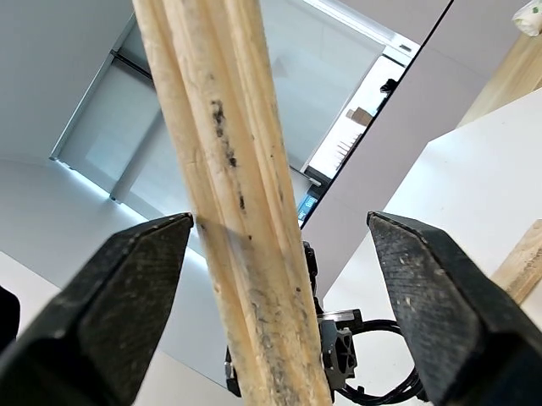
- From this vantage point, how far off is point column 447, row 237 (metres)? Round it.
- 0.07 metres.
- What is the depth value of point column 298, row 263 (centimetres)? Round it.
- That's 9 centimetres.
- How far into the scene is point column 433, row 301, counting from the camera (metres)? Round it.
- Depth: 0.06 metres.
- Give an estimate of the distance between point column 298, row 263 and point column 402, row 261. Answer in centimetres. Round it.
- Somewhere around 3 centimetres.
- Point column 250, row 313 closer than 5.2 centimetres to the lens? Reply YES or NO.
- NO.
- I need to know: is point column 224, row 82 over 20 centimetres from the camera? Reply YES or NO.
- NO.
